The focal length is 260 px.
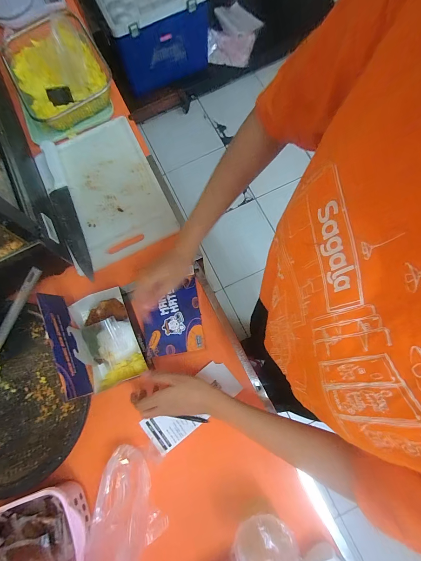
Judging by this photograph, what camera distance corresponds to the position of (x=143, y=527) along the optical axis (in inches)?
16.20

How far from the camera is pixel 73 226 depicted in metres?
0.617

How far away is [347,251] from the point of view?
8.73 inches

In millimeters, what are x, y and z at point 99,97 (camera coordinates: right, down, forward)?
(-271, -431, 692)

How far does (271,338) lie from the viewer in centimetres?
36.7

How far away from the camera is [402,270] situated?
0.626 feet

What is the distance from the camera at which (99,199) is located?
63.8 cm

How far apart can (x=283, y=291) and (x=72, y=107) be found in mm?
708

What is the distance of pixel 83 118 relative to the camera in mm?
711

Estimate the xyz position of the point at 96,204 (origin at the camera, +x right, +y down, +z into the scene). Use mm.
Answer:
(-270, -170, 636)

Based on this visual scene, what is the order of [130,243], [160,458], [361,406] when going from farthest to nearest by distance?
1. [130,243]
2. [160,458]
3. [361,406]

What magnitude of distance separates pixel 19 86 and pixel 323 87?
0.785m

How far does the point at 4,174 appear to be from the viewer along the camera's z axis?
671mm

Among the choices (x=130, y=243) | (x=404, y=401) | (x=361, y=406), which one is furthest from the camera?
(x=130, y=243)

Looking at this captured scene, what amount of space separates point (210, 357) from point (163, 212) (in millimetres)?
347

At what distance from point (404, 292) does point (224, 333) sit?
0.385 metres

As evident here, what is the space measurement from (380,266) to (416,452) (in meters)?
0.131

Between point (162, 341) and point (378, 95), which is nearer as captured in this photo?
point (378, 95)

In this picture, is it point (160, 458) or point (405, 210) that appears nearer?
point (405, 210)

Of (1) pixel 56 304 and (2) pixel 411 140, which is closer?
(2) pixel 411 140

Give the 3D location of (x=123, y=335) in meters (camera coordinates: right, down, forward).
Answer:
(-0.184, 0.119, 0.534)

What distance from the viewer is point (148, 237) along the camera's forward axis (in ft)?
2.005

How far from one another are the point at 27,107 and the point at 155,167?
1.088 feet
